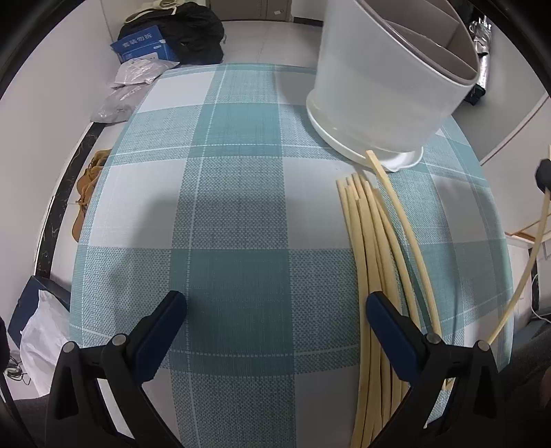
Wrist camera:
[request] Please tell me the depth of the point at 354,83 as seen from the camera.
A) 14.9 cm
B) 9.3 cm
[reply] B) 9.3 cm
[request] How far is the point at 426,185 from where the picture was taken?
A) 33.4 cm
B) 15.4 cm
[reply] B) 15.4 cm
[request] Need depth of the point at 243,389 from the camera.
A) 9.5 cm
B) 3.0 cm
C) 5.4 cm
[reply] A) 9.5 cm
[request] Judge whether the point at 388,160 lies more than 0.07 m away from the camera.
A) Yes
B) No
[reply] A) Yes
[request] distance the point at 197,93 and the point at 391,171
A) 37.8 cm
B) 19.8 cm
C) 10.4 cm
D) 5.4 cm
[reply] B) 19.8 cm
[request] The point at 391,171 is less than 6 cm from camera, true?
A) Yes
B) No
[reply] B) No
